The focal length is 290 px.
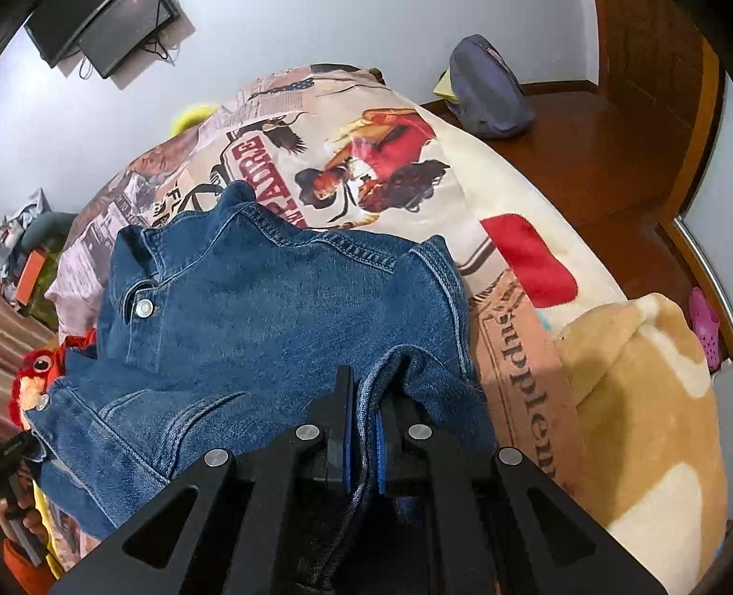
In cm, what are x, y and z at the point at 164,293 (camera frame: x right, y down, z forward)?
(-16.6, -0.4, 19.9)

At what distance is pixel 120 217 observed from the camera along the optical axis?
38.0 centimetres

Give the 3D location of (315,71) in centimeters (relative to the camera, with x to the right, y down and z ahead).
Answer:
(-9.0, -42.4, 41.9)

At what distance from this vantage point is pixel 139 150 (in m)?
0.902

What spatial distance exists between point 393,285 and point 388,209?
12.8cm

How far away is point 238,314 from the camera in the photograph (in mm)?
179

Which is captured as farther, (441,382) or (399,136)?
(399,136)

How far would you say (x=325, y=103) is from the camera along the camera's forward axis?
12.94 inches

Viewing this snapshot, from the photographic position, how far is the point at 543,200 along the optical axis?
0.242m

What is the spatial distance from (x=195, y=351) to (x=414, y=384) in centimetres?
15.1

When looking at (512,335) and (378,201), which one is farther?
(378,201)

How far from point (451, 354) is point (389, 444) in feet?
0.205

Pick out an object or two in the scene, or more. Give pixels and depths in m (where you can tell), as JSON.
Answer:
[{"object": "tan blanket", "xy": [640, 417]}, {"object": "printed bedspread", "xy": [366, 148], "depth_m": 0.291}, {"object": "purple bag", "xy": [489, 96], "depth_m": 0.853}]

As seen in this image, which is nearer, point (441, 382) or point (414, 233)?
point (441, 382)

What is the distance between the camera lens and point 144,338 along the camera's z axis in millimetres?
184

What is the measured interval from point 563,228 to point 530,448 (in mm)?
203

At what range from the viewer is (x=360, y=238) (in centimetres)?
18.7

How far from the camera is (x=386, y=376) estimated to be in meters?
0.100
